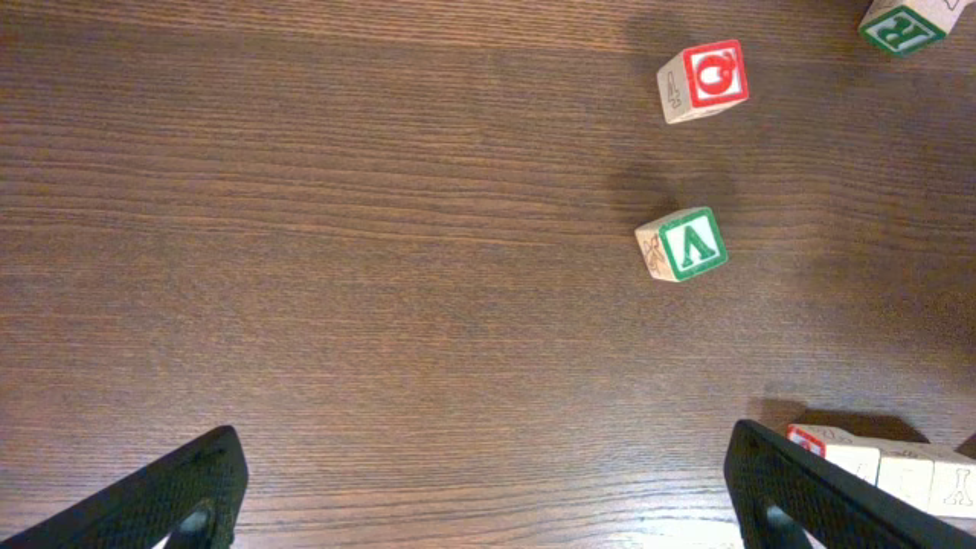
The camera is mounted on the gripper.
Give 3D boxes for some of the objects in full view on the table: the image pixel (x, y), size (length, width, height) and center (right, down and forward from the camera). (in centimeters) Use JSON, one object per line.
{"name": "wooden alphabet block", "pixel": [708, 80], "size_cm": [3.6, 3.3, 3.2], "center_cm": [10.9, -9.7, 25.7]}
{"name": "wooden alphabet block", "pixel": [680, 246], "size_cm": [3.5, 3.3, 3.1], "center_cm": [9.8, -1.6, 26.1]}

